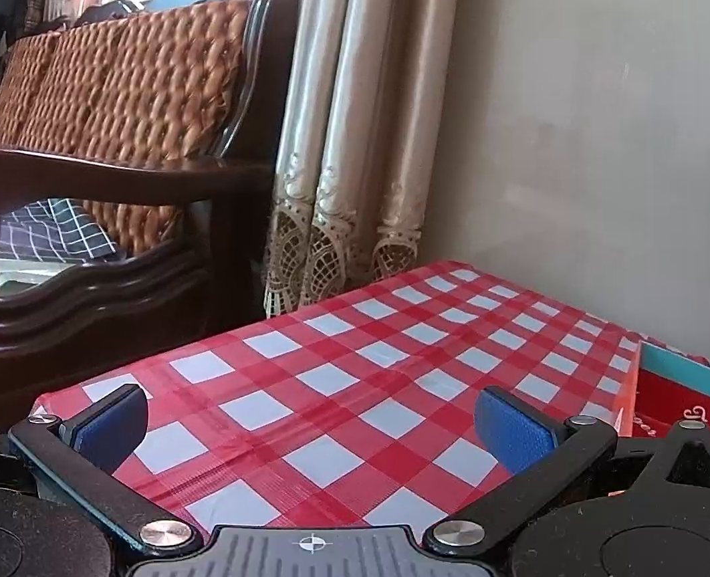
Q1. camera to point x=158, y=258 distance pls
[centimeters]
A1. 68.2 cm.

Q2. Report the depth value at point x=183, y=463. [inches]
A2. 8.9 in.

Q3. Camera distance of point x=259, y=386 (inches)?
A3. 11.9 in.

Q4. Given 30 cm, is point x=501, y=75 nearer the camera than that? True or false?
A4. False.

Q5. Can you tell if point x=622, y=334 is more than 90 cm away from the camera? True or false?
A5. False.

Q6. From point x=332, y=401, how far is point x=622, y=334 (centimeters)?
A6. 37.4 cm.

